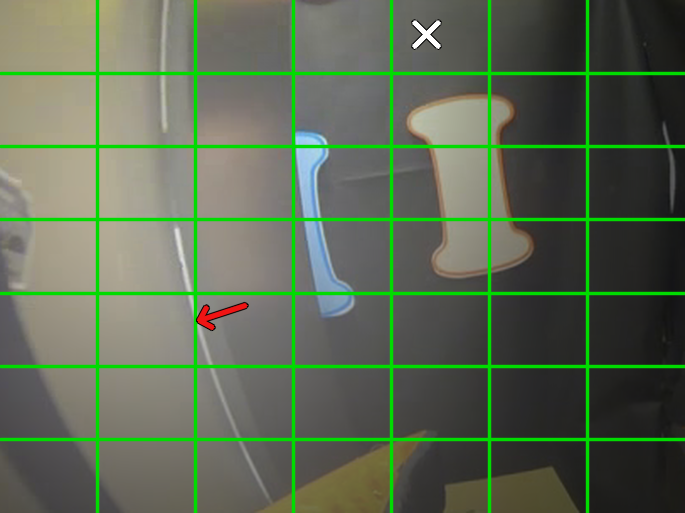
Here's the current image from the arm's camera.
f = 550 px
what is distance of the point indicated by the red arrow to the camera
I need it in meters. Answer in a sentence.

The camera depth at the point indicated by the red arrow is 0.336 metres.

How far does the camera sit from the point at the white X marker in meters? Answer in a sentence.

Looking through the camera, the point at the white X marker is about 0.780 metres away.

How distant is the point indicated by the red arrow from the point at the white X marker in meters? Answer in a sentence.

The vector from the point at the white X marker to the point indicated by the red arrow has a length of 0.656 metres.

